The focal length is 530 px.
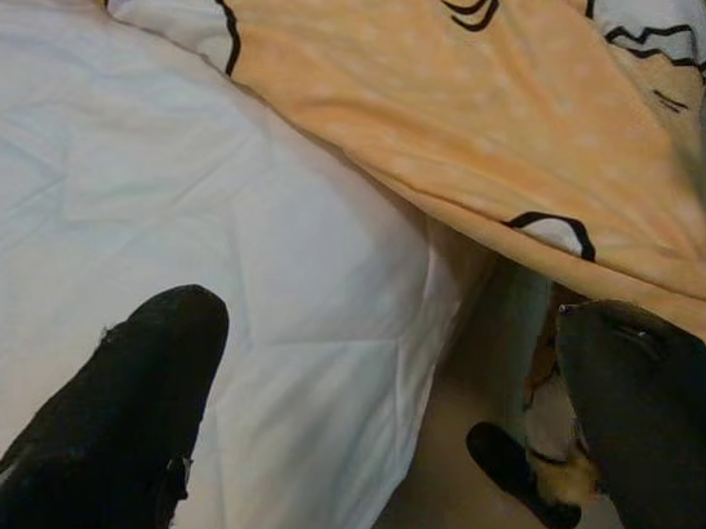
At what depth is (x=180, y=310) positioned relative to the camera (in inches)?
3.36

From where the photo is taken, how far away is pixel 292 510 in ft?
0.906

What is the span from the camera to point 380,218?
1.071 ft

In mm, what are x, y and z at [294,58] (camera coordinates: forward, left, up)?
(340, 37, 132)

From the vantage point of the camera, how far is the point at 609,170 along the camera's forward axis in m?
0.299

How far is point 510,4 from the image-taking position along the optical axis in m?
0.373

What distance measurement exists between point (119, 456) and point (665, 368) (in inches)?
2.96

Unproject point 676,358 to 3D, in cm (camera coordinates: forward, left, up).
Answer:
(7.7, -4.7, -1.4)

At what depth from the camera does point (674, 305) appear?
0.258 metres

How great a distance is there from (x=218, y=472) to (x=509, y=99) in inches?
10.85

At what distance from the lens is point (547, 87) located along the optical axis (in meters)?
0.336

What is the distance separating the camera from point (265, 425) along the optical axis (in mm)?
270

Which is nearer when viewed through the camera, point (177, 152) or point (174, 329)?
point (174, 329)

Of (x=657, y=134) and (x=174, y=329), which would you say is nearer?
(x=174, y=329)

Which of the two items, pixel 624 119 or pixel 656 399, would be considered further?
pixel 624 119

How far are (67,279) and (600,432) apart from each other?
0.275 meters

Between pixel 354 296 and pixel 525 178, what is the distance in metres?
0.116
